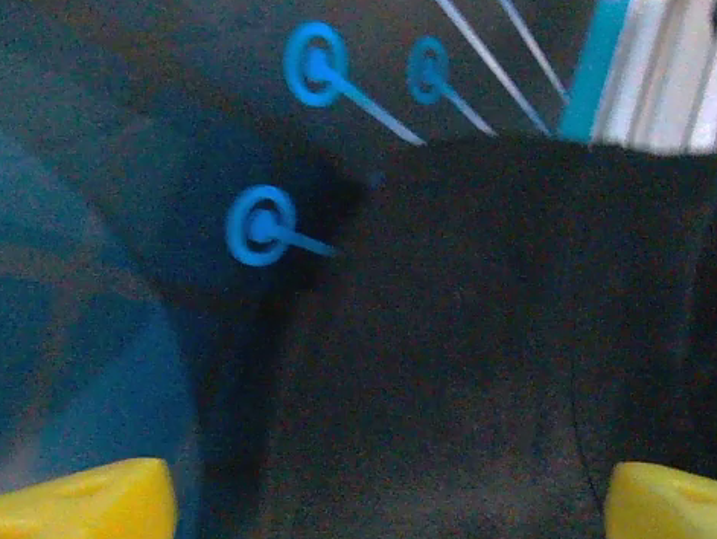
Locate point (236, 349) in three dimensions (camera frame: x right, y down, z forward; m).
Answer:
(-0.026, 0.017, 0.129)

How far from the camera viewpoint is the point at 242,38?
110mm

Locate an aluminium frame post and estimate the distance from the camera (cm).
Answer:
(697, 20), 23.2 cm

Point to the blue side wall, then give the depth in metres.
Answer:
[75, 139], 0.091 metres

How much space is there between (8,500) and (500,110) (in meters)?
0.171

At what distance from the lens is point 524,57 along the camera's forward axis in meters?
0.201

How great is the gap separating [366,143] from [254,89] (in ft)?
0.123

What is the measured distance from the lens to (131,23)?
0.093m

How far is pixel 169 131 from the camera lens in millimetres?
103

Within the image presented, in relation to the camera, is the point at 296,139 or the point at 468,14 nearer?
the point at 296,139

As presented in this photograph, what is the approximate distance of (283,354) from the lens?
139mm

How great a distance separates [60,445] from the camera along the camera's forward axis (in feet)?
0.330

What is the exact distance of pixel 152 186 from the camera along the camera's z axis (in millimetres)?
103

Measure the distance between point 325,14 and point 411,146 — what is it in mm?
44

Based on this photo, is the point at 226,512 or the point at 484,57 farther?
the point at 484,57

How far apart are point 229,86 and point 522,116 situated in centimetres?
13.2

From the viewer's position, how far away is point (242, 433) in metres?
0.136

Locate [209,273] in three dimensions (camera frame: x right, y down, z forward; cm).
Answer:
(-2.9, 0.1, 11.8)

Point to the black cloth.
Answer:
(503,352)
